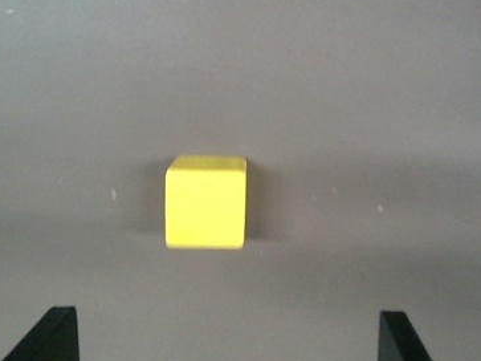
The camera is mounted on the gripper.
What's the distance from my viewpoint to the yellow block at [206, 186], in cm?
31.6 cm.
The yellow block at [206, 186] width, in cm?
4.8 cm.
